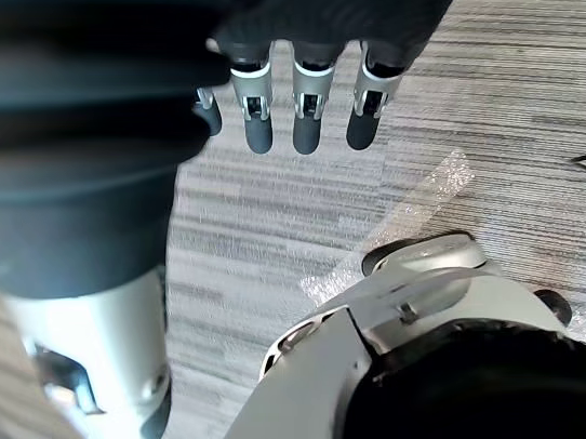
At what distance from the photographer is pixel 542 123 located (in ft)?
1.69

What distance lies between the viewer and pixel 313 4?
6.2cm

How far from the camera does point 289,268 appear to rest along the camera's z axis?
0.59m

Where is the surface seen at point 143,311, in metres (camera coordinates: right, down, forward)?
(-0.032, 0.020, 0.069)

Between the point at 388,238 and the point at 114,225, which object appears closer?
the point at 114,225

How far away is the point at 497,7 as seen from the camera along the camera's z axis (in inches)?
20.69

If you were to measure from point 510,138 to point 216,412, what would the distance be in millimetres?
717

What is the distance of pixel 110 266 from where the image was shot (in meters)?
0.06

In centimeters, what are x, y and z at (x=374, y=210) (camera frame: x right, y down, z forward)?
(13.9, -1.5, 56.1)

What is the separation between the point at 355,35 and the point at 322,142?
518 millimetres

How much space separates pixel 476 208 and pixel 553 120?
0.562 feet

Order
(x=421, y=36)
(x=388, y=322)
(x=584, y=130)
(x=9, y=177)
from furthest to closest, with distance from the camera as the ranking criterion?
1. (x=584, y=130)
2. (x=388, y=322)
3. (x=421, y=36)
4. (x=9, y=177)

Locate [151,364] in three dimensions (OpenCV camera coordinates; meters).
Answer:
(-0.035, 0.036, 0.080)

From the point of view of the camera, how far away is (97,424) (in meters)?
0.09

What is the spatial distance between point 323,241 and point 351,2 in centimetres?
52.3

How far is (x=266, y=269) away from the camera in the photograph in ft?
1.97

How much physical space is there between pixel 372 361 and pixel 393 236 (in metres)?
0.45

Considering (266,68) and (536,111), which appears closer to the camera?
(266,68)

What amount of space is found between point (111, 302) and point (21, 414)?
107.6 cm

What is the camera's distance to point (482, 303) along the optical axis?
0.18 metres

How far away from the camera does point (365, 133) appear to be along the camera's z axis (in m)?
0.17

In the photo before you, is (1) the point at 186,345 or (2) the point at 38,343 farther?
(1) the point at 186,345

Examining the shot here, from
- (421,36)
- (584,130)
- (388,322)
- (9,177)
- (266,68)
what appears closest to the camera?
(9,177)
